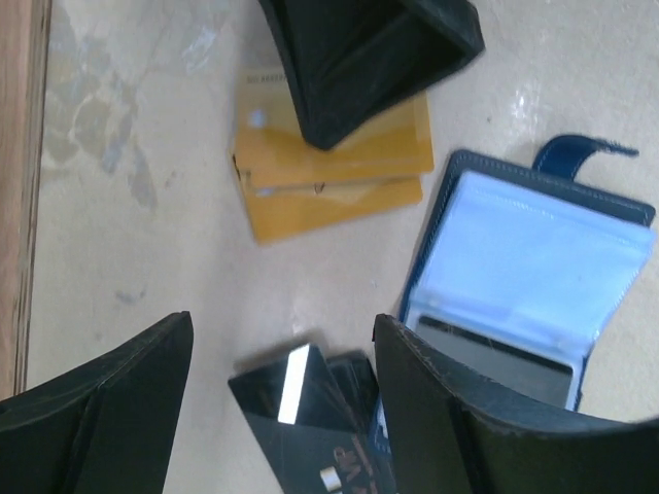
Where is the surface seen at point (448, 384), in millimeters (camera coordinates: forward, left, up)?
(88, -23, -27)

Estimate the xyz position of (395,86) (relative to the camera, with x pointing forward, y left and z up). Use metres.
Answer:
(0.148, -0.022, 0.053)

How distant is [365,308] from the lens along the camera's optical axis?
23.8cm

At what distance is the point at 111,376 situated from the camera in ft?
0.285

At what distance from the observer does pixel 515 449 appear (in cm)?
5.3

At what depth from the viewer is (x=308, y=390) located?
23.3cm

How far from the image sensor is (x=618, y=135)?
22.5 cm

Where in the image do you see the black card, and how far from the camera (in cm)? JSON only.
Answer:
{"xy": [298, 413], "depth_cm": 23.5}

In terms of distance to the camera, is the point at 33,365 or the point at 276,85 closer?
the point at 276,85

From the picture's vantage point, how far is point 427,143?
0.216 m

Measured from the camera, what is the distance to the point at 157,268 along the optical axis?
0.774 ft

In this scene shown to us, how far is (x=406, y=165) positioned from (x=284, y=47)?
9.5cm

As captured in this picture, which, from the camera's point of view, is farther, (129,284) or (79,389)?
(129,284)

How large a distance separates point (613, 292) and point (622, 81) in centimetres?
10.3

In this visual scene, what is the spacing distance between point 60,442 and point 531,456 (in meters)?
0.065

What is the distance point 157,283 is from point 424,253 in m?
0.144

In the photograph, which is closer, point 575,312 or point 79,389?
point 79,389

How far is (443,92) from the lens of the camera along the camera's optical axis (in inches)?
8.77
